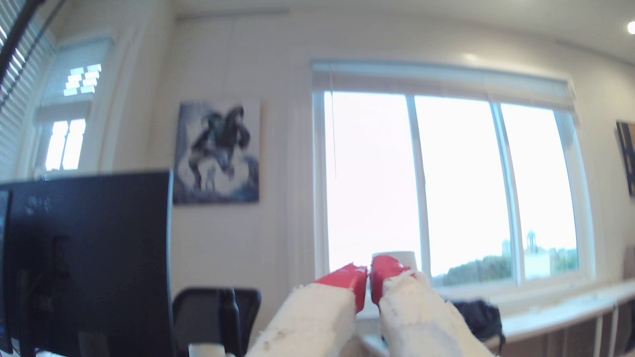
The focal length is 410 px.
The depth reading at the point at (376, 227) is 158 centimetres.
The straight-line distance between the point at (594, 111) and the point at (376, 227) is 143 centimetres.
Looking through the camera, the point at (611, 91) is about 184 centimetres away.
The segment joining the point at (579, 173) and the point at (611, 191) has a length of 27 centimetres.
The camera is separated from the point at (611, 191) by 169 centimetres.
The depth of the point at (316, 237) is 147 centimetres.
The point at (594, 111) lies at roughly 179 centimetres from the camera.
